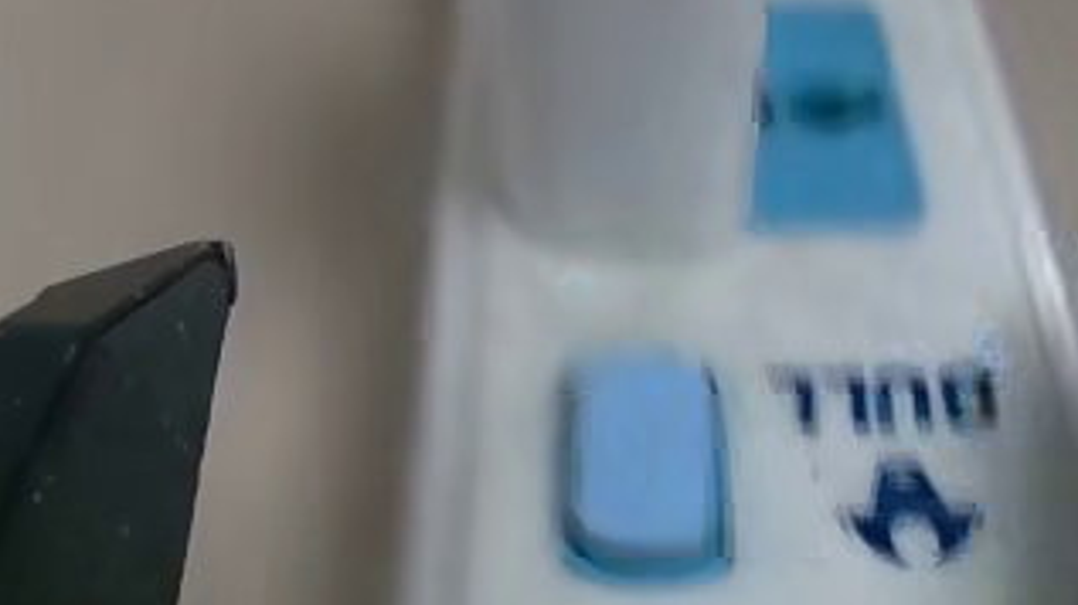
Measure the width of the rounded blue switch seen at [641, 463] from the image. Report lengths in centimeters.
1.4 centimeters
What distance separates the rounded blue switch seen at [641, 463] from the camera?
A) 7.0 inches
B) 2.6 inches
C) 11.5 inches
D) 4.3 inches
D
